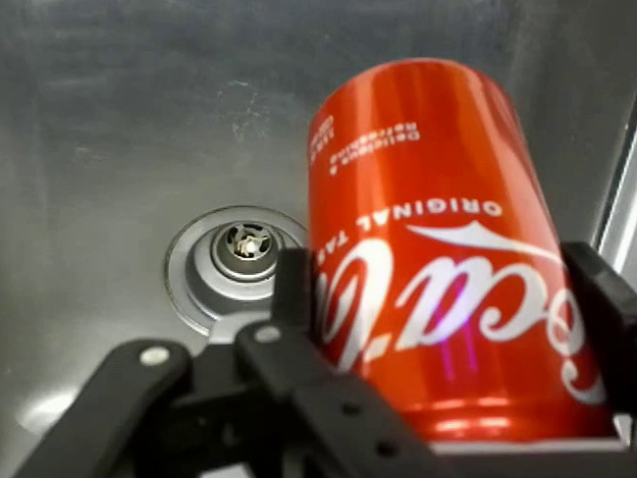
Input: Estimate the camera's range to the can near <429, 177>.
a. 15 centimetres
b. 8 centimetres
Output: a
Input: So how far away from us is the spot at pixel <62, 292> in this picture?
a. 29 centimetres
b. 86 centimetres
c. 50 centimetres
d. 148 centimetres
Output: c
Input: Is the spot at pixel <613, 474> more than 7.1 centimetres from where the picture was taken?
a. No
b. Yes
Output: b
Input: Is it the spot at pixel <467, 403> or the spot at pixel <66, 156> that's closer to the camera?
a. the spot at pixel <66, 156>
b. the spot at pixel <467, 403>
Output: b
Input: How far away does the spot at pixel <519, 400> sit from the point where this was shot?
a. 12 centimetres
b. 23 centimetres
Output: a
